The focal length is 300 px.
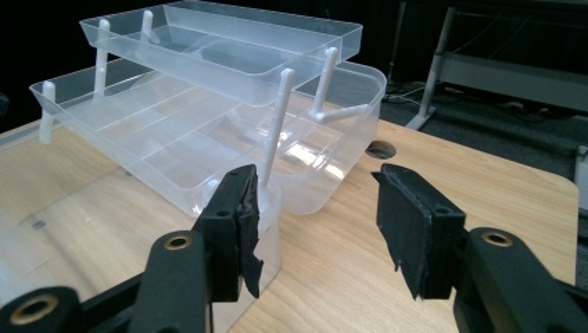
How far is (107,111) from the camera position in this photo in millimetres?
377

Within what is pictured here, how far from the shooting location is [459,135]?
5.272 ft

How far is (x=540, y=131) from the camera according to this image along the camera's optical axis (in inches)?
63.36

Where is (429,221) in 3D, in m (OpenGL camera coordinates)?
(0.032, -0.013, -0.070)

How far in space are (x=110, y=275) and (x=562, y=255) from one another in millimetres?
474

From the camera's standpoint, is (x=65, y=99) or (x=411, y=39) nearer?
(x=65, y=99)

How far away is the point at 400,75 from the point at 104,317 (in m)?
2.305

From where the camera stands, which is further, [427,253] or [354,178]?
[354,178]

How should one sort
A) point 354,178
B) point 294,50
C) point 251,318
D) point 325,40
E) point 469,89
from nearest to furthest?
point 251,318 → point 325,40 → point 294,50 → point 354,178 → point 469,89

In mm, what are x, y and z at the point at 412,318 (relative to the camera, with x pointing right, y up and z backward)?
(108, -136, -270)

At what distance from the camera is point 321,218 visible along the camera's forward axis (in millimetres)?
365

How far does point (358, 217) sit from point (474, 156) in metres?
0.226

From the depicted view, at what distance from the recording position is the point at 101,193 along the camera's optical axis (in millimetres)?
407

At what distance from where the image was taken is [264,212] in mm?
237

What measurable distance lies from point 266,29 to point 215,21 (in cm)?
8.3

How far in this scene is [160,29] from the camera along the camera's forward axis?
40.7 centimetres

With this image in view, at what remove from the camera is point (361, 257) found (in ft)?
1.053

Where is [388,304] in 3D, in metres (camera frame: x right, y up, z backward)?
(0.090, -0.128, -0.280)

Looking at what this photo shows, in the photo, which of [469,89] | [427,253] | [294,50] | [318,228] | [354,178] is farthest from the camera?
[469,89]

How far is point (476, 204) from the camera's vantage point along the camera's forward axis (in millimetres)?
374

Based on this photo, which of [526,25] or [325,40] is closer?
[325,40]

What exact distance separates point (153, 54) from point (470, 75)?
163.2 cm

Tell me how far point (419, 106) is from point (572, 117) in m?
0.814
